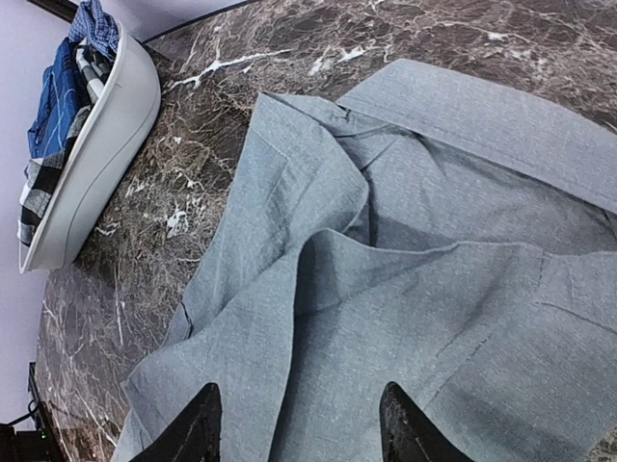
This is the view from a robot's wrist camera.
Which half of the photo could you skip when looking for the part of the basket at (106, 145), left or right?
right
When listing objects in order starting from the image's right edge, does the collar at (481, 116) come before or after the gripper?
before
The collar at (481, 116) would end up on which side, right or left, if the picture were turned through 360°?
right
If the plaid shirt at (58, 106) were dragged vertically to the bottom of the photo, would the bottom-right quarter contain it?
no
